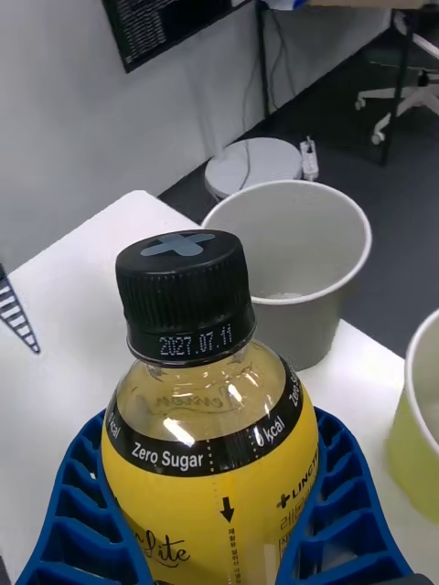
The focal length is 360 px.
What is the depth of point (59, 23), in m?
1.330
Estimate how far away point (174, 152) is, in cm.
199.5
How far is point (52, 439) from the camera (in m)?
0.572
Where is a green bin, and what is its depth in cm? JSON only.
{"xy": [415, 411], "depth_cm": 28.7}
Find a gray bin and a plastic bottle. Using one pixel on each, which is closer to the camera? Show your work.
Gray bin: at (298, 260), depth ≈ 59.5 cm
Plastic bottle: at (206, 430), depth ≈ 10.0 cm
Compare the depths: 10.0 < 59.5
Answer: plastic bottle
